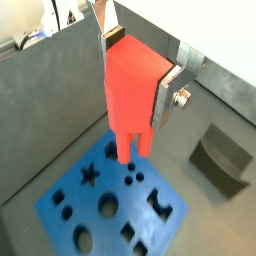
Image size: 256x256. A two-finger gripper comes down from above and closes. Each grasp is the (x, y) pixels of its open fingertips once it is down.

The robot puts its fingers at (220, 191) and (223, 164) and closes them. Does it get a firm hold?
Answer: Yes

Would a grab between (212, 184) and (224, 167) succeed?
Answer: Yes

